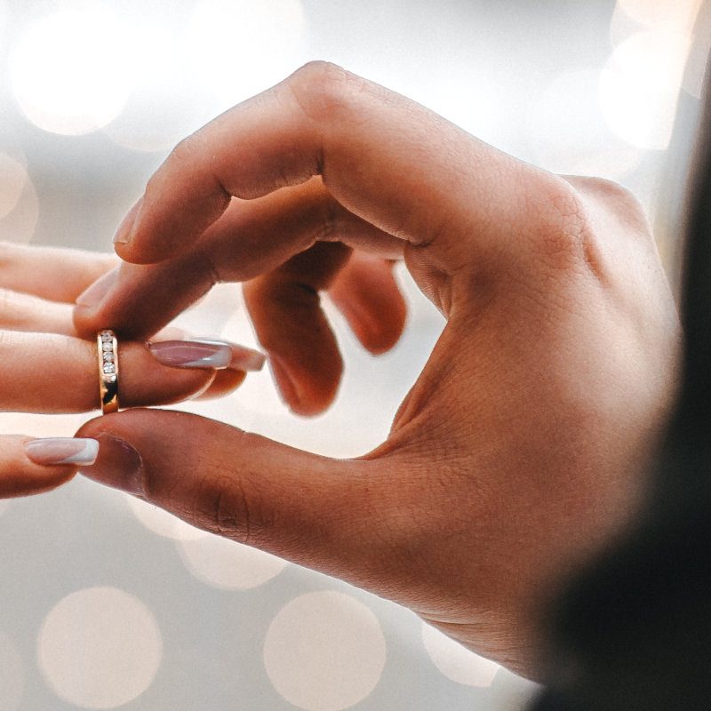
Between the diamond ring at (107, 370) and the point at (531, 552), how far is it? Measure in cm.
10.6 cm
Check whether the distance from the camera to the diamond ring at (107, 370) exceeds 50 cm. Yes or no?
no
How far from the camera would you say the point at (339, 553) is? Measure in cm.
23.0 cm
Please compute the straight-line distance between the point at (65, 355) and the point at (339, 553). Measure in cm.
8.1 cm
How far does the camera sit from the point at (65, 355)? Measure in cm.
25.8 cm
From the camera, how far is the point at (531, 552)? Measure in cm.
22.8 cm
